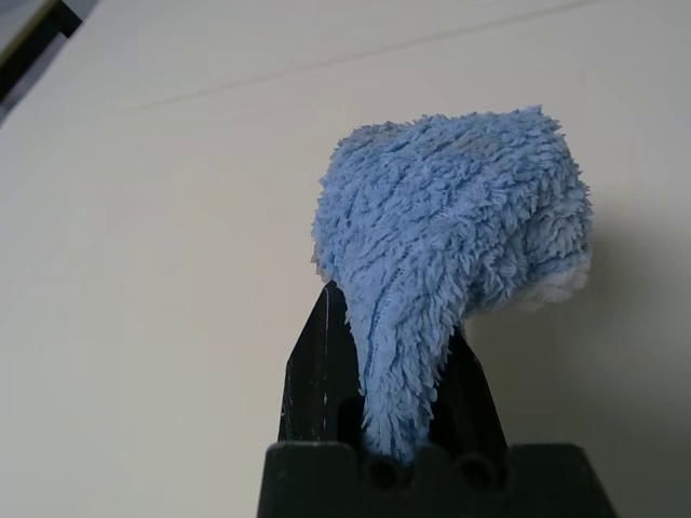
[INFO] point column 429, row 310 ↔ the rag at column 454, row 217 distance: 0.019 m
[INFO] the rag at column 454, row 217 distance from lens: 0.082 m
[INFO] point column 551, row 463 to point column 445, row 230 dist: 0.042 m
